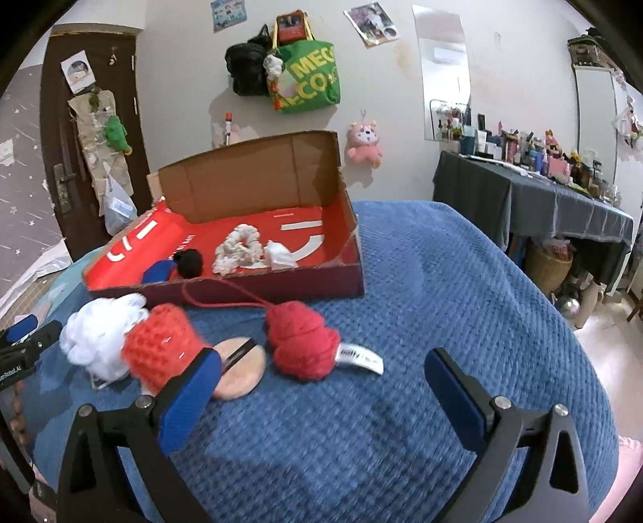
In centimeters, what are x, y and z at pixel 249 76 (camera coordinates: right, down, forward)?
(-34.1, -94.6, 82.5)

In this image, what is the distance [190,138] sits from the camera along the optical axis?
1.15 meters

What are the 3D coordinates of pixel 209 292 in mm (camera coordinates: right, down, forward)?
(-105, 13, 215)

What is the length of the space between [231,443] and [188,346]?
66mm

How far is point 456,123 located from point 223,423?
1501 mm

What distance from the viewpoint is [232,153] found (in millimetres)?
373

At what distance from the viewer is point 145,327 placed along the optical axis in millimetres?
127

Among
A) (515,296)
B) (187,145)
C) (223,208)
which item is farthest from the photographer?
(187,145)

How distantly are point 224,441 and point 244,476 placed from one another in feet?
0.09

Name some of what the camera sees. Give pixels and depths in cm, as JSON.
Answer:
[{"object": "red knit ball", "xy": [302, 342], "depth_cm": 15.7}]

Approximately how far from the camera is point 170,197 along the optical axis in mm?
409

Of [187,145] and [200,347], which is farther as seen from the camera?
[187,145]

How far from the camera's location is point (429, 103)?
3.179ft

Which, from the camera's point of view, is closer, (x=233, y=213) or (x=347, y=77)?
(x=233, y=213)

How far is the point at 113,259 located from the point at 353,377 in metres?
0.37

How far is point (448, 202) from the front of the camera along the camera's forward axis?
110.2cm

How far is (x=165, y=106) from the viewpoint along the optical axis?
1.01 m

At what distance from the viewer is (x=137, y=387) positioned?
15.2 centimetres
